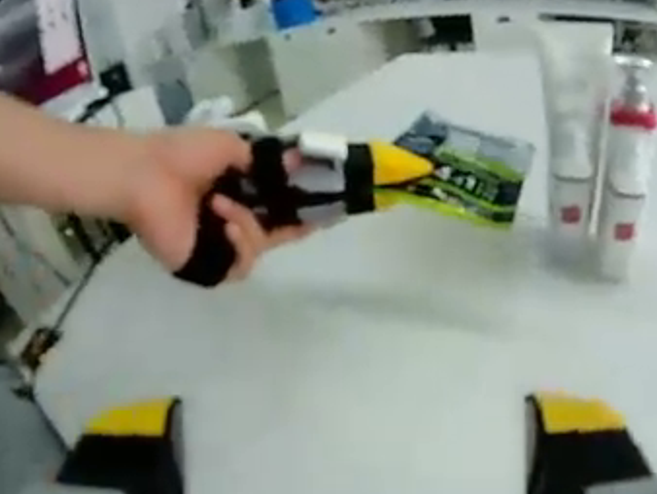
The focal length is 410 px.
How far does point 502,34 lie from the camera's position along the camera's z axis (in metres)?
1.90

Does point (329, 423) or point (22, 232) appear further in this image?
point (22, 232)

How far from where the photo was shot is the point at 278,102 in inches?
145.85

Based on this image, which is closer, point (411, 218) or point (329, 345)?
point (329, 345)

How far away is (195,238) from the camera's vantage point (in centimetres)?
22.6

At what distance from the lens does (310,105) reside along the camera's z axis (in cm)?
299.5

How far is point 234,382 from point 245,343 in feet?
0.12

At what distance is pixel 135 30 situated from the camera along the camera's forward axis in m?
3.63

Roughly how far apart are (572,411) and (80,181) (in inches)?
9.09

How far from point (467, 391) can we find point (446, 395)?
14 millimetres

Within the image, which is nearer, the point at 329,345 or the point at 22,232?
the point at 329,345

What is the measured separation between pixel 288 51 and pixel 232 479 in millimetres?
3031

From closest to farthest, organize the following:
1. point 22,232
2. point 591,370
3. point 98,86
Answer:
1. point 591,370
2. point 98,86
3. point 22,232

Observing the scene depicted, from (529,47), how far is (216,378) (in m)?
2.33

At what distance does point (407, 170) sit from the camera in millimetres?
244

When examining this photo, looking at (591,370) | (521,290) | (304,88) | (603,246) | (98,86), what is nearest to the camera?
(591,370)

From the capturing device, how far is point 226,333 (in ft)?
1.07

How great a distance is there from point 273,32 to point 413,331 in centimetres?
314.4

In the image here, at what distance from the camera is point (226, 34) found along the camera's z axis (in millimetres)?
3193

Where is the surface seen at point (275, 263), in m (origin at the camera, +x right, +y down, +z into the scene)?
(-0.052, 0.016, 0.391)

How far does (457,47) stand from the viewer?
2930mm

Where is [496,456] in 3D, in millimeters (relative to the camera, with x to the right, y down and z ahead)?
(91, 119, 192)

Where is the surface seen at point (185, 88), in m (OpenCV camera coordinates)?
(-1.516, -1.627, 3.844)
